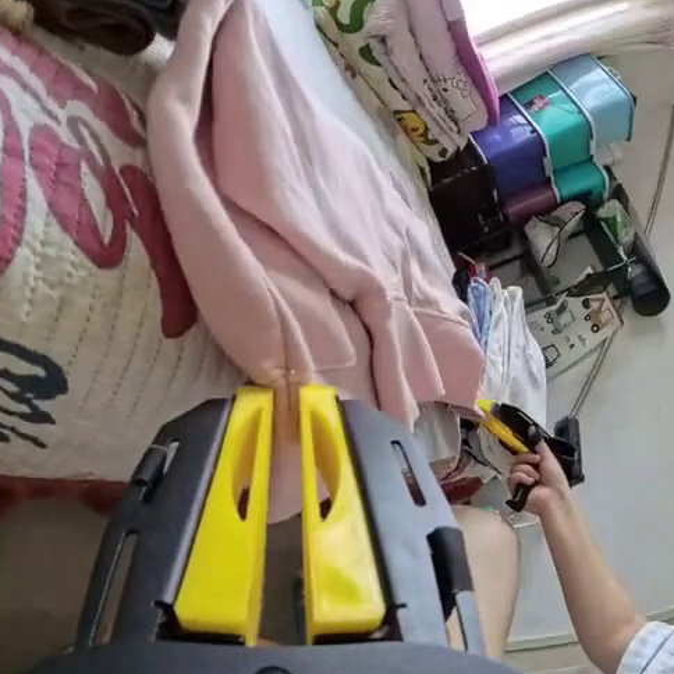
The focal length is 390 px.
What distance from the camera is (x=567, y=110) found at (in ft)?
6.60

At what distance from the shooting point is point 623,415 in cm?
233.3

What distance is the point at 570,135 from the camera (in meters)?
2.06

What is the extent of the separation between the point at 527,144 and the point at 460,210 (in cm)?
60.7

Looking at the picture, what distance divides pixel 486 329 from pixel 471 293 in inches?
4.40

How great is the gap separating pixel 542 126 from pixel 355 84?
136.4 cm

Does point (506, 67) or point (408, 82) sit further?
point (506, 67)

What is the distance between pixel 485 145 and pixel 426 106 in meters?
0.76

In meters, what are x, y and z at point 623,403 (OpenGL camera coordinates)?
(2.026, -0.400, -2.353)

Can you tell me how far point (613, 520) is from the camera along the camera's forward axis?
2.16 m

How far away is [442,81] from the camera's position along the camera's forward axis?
1.52 metres

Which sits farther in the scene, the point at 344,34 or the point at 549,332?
the point at 549,332

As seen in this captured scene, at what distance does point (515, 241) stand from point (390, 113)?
1.62 m

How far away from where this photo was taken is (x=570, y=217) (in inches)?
94.43

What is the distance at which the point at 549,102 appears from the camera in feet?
6.81

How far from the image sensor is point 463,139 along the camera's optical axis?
1.81 meters

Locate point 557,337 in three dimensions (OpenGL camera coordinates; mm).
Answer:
(1542, 25, -2536)

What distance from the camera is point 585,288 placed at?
2.30 meters

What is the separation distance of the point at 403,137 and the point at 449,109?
10.15 inches

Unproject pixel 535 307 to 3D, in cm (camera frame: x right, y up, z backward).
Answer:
(133.9, 22.1, -249.6)
